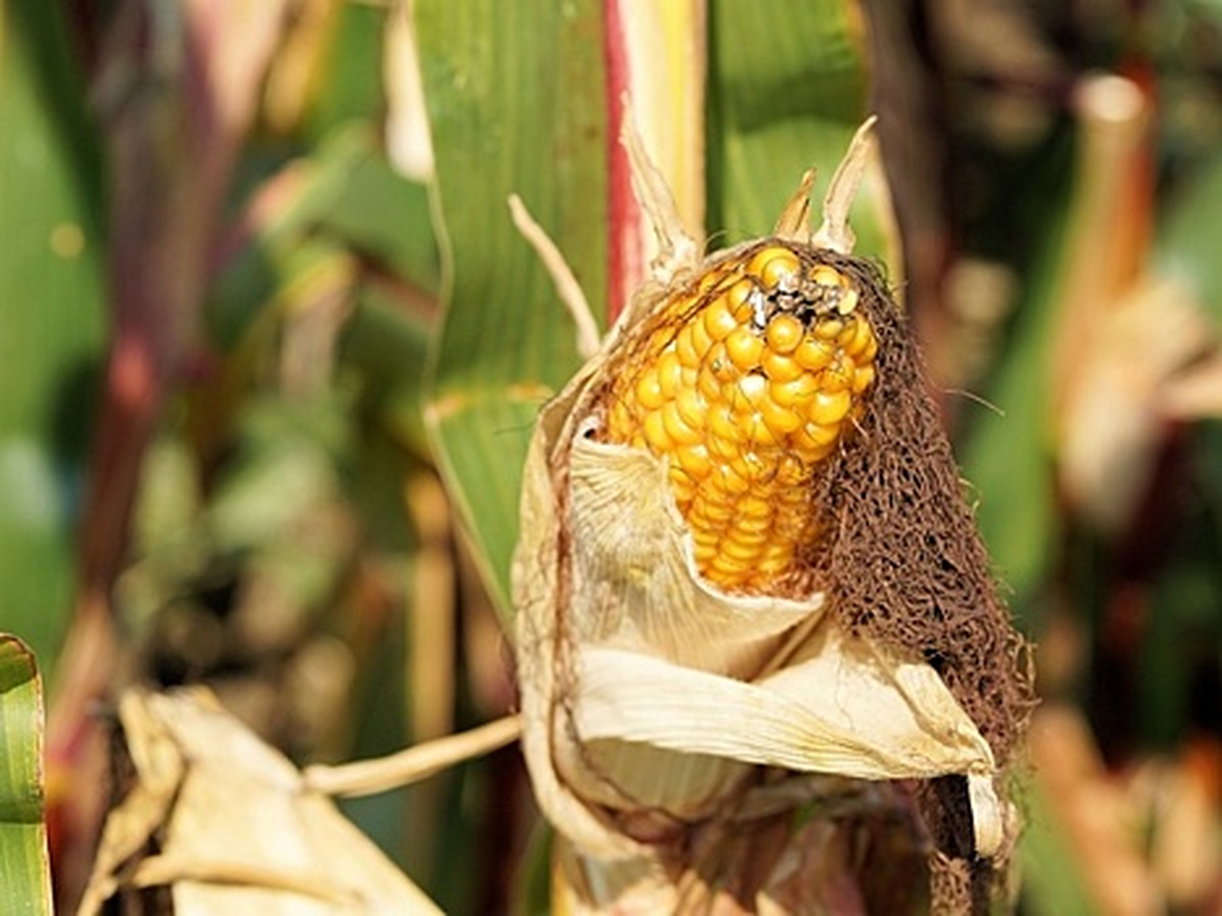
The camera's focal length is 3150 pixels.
Measured across, the corn cob comes to 0.043 m.
